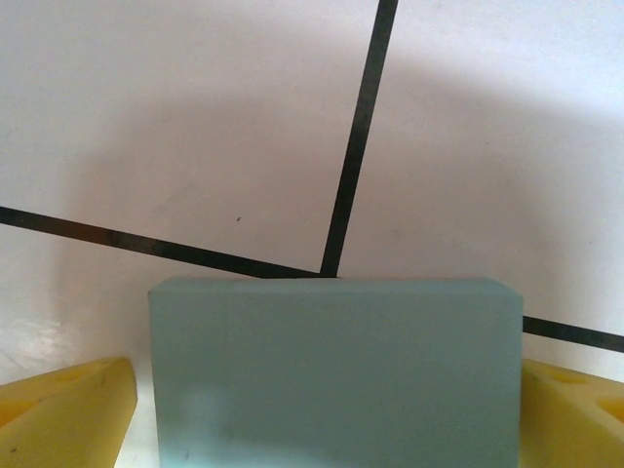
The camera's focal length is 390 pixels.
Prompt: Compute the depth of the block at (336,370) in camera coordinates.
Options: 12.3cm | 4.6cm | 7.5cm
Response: 7.5cm

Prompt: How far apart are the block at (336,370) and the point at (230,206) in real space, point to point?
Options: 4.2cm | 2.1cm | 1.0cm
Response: 4.2cm

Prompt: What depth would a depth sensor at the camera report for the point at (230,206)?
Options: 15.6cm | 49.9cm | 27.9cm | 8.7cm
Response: 8.7cm

